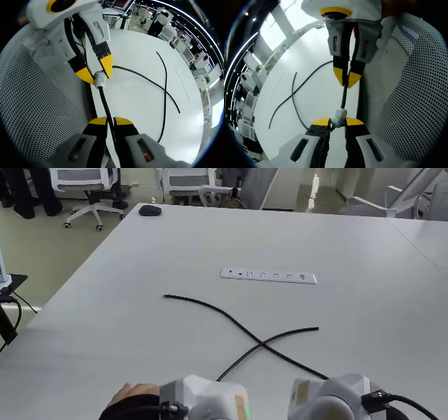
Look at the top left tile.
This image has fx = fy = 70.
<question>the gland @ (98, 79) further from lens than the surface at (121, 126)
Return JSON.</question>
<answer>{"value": true}</answer>
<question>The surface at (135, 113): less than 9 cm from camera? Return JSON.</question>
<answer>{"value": false}</answer>
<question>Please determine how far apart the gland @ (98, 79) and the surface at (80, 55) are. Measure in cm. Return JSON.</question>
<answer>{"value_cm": 4.9}</answer>
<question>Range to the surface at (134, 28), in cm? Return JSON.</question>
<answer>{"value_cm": 270.9}</answer>
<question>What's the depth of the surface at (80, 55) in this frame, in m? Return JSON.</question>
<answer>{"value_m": 0.095}</answer>
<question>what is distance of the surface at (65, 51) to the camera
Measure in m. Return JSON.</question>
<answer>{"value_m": 0.079}</answer>
